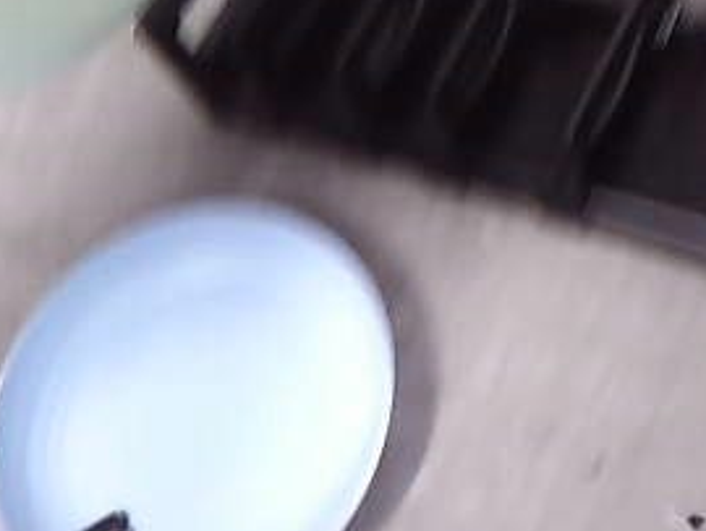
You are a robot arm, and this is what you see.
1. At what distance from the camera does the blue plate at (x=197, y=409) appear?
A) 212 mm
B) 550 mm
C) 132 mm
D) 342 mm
B) 550 mm
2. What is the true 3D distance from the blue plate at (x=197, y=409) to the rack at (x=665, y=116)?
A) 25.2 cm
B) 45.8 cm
A) 25.2 cm
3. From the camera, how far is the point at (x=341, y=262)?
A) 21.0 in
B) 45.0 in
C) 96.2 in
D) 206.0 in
A) 21.0 in
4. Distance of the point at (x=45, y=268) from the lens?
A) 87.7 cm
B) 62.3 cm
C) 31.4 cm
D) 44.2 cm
B) 62.3 cm
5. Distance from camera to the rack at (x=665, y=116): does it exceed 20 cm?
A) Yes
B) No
A) Yes
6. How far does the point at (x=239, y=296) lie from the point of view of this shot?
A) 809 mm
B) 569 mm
B) 569 mm
